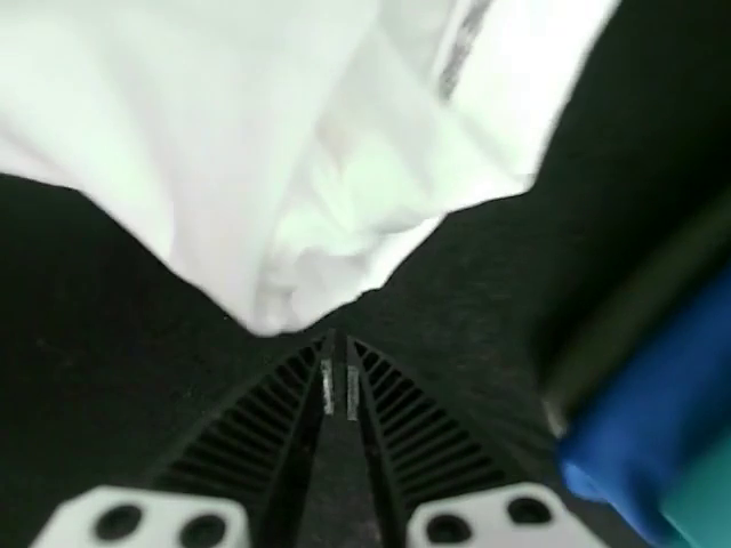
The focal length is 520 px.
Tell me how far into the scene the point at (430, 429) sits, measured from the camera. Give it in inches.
3.8 in
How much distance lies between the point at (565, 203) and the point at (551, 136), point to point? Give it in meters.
0.020 m
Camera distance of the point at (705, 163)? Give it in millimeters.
136 mm
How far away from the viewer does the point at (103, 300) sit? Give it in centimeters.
16.3 cm
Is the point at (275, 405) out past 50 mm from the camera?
yes
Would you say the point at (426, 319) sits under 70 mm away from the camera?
no
